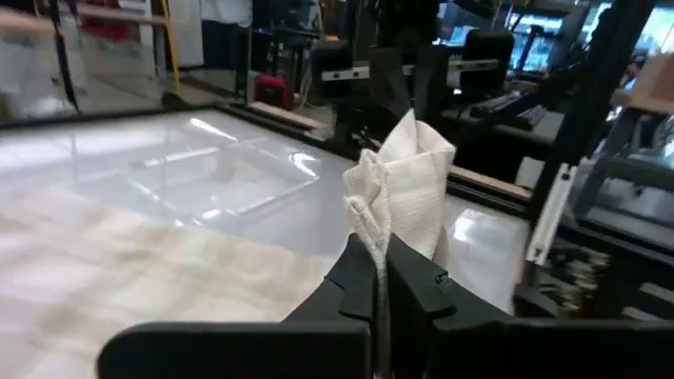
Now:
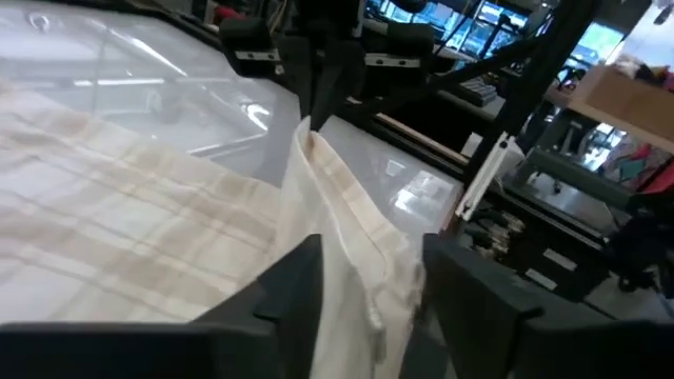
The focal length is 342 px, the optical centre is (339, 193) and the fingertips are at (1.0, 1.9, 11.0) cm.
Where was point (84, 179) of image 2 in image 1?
[178, 285]
